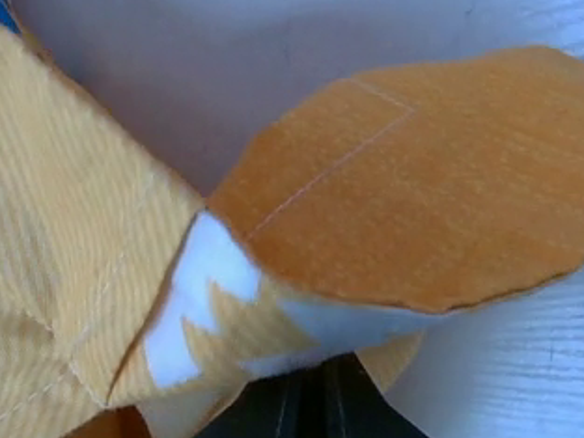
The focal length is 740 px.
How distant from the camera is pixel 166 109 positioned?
0.920 feet

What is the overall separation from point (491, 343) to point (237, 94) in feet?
0.388

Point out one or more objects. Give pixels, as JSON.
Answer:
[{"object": "pillowcase", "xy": [452, 183]}]

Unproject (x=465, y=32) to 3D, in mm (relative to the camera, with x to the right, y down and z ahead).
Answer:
(47, -50, 203)

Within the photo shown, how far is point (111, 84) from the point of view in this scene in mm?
295

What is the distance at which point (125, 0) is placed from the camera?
28.1cm

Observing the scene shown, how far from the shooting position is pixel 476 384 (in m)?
0.222

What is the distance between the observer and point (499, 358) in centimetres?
21.6

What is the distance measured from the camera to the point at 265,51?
0.247 m

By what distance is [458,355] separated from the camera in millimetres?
224

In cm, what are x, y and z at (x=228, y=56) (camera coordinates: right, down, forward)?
(-2.2, -5.5, 25.8)

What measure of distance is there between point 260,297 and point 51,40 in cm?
23.1

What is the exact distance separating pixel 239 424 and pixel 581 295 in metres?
0.130

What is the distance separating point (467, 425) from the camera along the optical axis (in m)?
0.227
